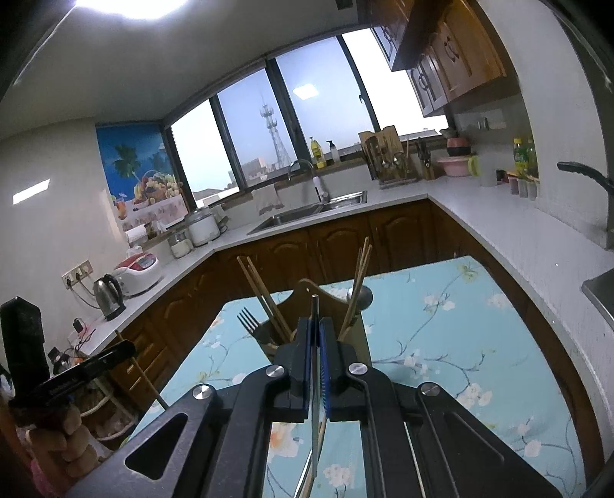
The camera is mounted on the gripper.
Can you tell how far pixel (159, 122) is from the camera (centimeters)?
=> Approximately 183.6 centimeters
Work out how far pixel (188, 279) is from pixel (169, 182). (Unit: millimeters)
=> Approximately 1344 millimeters
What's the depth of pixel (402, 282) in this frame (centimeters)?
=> Approximately 55.8 centimeters
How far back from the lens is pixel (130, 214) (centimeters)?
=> Approximately 152.9 centimeters
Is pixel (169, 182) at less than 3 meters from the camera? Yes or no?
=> Yes
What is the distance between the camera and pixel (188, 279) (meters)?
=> Approximately 1.324 meters
